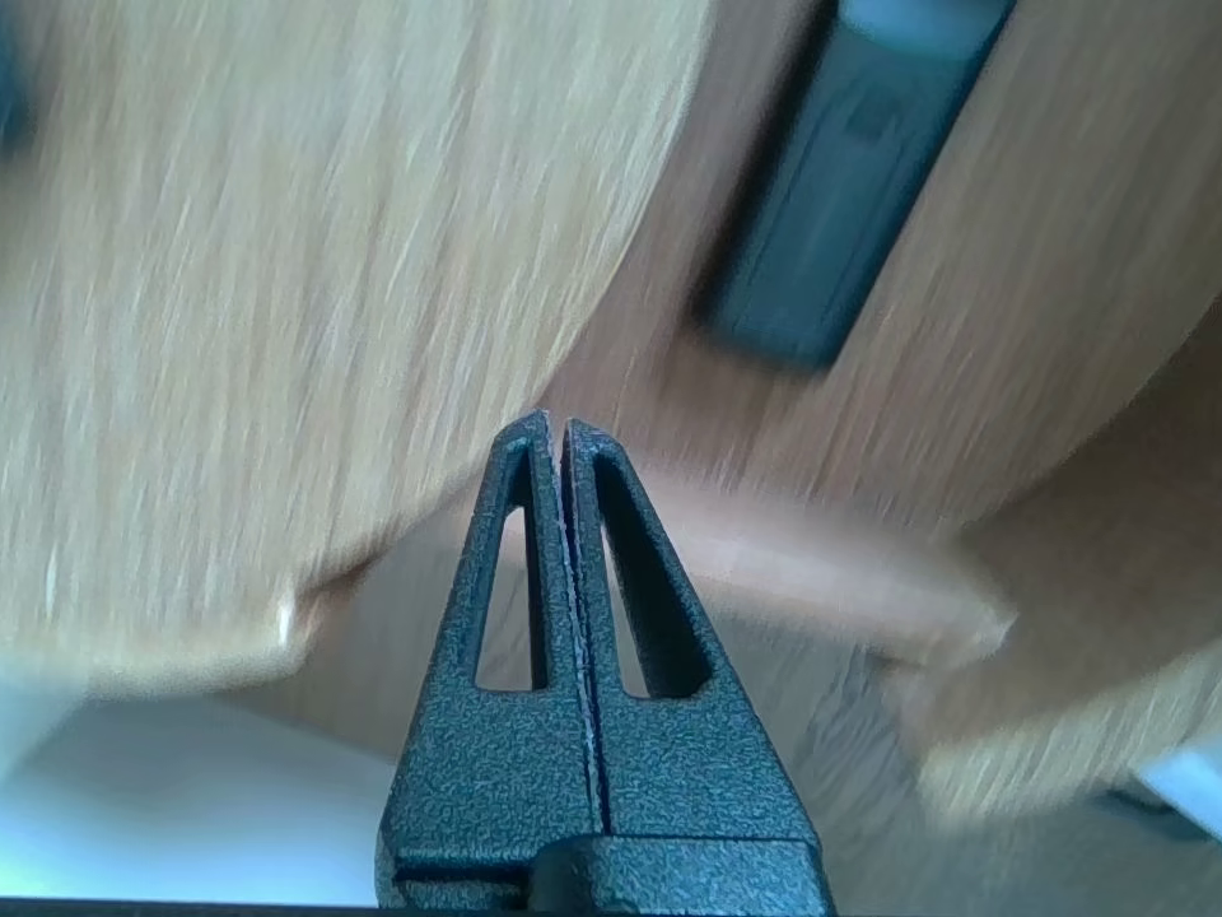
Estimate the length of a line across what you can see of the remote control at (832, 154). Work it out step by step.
Physical size ≈ 4.4 cm
Edge pixels: (778, 127), (916, 197)
Size in the image = sqrt((916 - 778)^2 + (197 - 127)^2) = 155 px
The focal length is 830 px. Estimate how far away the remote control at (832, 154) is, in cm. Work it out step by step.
Depth = focal length * physical size / size in the image = 830 * 4.4 / 155 = 23.6 cm
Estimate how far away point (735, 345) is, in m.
0.266
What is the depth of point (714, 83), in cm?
25.5
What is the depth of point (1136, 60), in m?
0.234
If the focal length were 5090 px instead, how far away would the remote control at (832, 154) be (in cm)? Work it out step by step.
Depth = focal length * physical size / size in the image = 5090 * 4.4 / 155 = 144.5 cm
